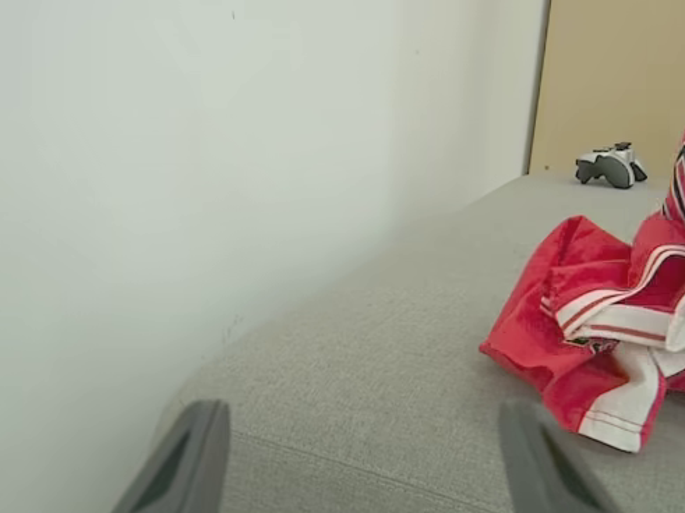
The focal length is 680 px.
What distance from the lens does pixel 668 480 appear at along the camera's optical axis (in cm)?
40.6

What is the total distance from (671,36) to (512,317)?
2047 millimetres

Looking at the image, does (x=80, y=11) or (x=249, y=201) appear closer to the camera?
(x=80, y=11)

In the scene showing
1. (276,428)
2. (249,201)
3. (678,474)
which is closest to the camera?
(678,474)

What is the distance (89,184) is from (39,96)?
102 millimetres

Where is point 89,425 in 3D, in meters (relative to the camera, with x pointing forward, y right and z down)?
(0.806, -0.302, 0.203)

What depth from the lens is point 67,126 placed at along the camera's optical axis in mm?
735

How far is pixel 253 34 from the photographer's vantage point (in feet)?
3.19

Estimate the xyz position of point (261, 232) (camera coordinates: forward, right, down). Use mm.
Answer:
(1052, -119, -34)

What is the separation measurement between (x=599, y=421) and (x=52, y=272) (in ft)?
1.89

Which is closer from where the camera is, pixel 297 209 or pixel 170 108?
pixel 170 108

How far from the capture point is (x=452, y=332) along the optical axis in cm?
58.8

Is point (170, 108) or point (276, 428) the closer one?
point (276, 428)

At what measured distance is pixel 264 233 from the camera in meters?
1.06

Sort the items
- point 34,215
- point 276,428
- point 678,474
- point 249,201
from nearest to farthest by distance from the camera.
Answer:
1. point 678,474
2. point 276,428
3. point 34,215
4. point 249,201

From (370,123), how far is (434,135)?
0.33 m

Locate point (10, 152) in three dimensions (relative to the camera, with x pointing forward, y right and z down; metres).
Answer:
(0.682, -0.314, -0.096)

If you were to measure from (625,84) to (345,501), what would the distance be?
215.1cm

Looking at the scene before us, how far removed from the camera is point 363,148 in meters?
1.30

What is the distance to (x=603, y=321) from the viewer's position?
442mm

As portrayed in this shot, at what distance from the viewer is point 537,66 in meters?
2.36

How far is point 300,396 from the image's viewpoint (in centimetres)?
52.1

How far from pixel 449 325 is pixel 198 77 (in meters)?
0.48
